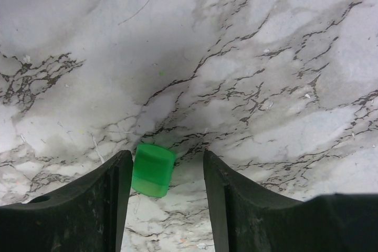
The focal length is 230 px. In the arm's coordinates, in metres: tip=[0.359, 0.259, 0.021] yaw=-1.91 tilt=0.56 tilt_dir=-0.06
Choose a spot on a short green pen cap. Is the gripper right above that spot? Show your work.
Short green pen cap: pixel (153, 170)
Going straight down, the gripper lands at: (166, 156)
Error right in the picture ≈ -0.007 m
Error up in the picture ≈ -0.005 m
Picture right, in the arm's axes = (cos(yaw), sin(yaw)) = (cos(-1.91), sin(-1.91)) = (-0.333, -0.943)
Picture up, in the arm's axes = (-sin(yaw), cos(yaw)) = (0.943, -0.333)
Move = error right × picture right + error up × picture up = -0.007 × (-0.333, -0.943) + (-0.005) × (0.943, -0.333) = (-0.002, 0.008) m
Goal = tip + move = (0.359, 0.259) + (-0.002, 0.008) = (0.357, 0.267) m
Distance to move = √((-0.002)² + 0.008²) = 0.008 m
Lined up (within 0.02 m)? 0.008 < 0.02, so yes
